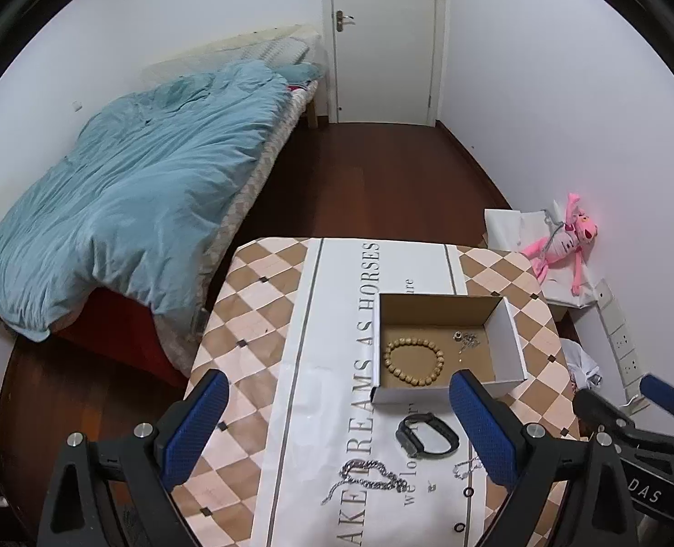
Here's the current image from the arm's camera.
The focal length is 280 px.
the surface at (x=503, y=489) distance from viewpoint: 0.22 m.
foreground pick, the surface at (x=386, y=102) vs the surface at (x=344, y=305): The surface at (x=344, y=305).
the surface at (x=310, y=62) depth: 1.63 m.
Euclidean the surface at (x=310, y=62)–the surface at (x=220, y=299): 2.01 m.
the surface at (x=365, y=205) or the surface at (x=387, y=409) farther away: The surface at (x=365, y=205).
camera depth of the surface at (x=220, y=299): 0.43 m.
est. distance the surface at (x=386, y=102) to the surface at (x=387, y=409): 2.40 m.
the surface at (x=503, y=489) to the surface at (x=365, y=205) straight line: 1.28 m.
